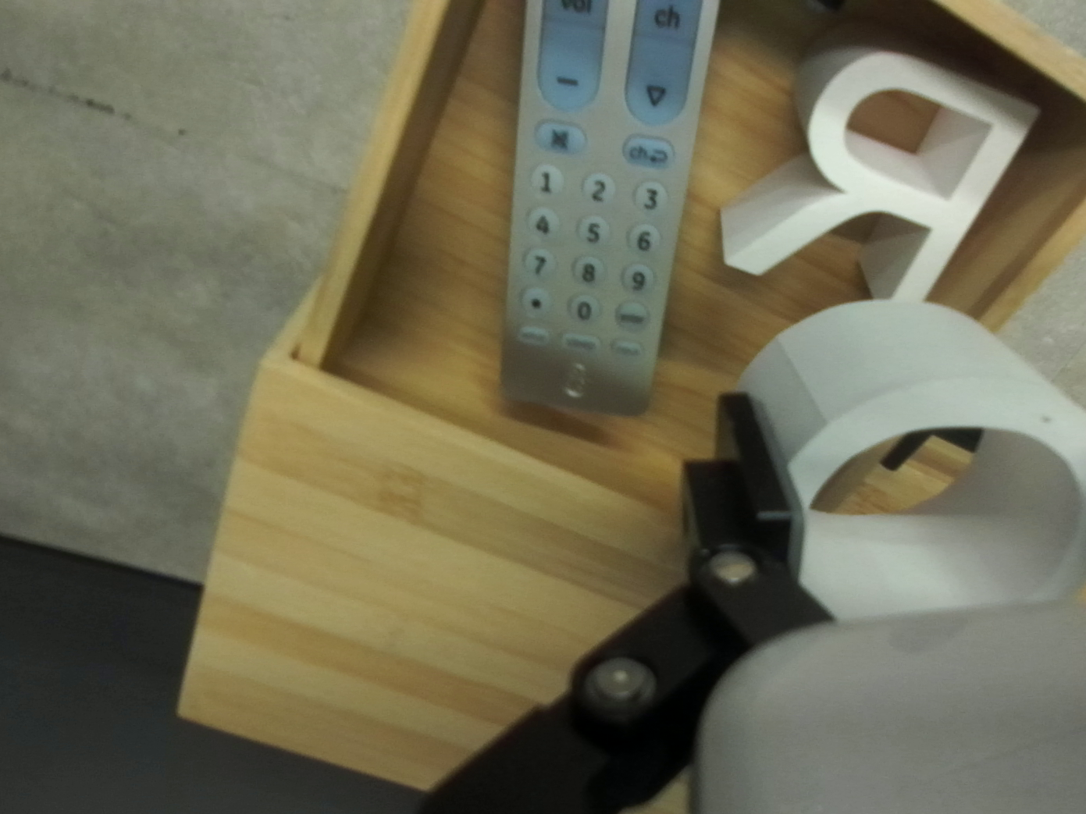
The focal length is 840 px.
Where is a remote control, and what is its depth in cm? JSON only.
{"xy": [614, 51], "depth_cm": 22.0}
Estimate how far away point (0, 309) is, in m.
0.431
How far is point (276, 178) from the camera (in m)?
0.369
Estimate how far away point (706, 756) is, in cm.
7.4
